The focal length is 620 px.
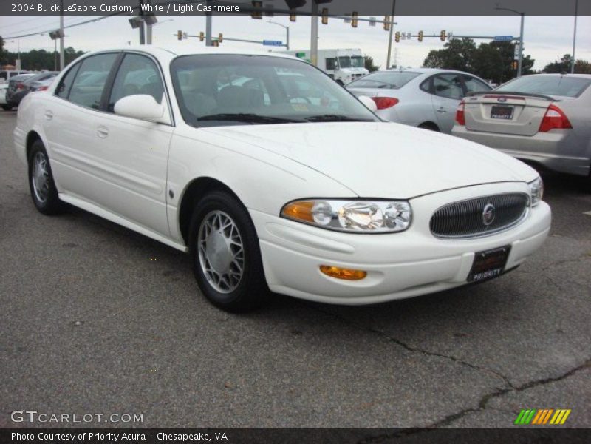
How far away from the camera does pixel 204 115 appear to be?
3.95 meters

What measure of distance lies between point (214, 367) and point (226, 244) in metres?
0.78

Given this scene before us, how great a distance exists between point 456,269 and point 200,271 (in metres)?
1.53

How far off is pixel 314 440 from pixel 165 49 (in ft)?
9.90

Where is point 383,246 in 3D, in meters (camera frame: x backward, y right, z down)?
(-2.92, 0.41, 0.12)

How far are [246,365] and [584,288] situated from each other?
2.50 metres

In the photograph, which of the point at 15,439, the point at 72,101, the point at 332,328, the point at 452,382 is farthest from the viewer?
the point at 72,101

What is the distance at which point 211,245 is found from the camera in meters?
3.61

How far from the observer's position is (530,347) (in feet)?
10.6

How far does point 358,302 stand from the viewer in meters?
3.07

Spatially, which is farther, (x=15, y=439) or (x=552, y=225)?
(x=552, y=225)

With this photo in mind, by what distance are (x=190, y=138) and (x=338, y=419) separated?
1.95 metres

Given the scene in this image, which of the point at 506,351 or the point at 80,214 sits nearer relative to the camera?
the point at 506,351

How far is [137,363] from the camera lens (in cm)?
297

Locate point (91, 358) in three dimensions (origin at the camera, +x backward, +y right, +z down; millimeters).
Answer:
(-3006, -988, 661)

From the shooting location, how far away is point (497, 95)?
7.40 m

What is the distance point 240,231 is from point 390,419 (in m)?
1.30

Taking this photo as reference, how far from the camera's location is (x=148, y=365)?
9.68 feet

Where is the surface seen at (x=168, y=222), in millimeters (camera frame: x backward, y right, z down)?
(-3939, -811, 2)

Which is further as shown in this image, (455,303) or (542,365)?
(455,303)

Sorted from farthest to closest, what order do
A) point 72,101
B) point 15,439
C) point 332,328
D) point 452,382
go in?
point 72,101 > point 332,328 > point 452,382 > point 15,439

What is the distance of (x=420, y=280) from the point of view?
303 centimetres

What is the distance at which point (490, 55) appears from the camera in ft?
251
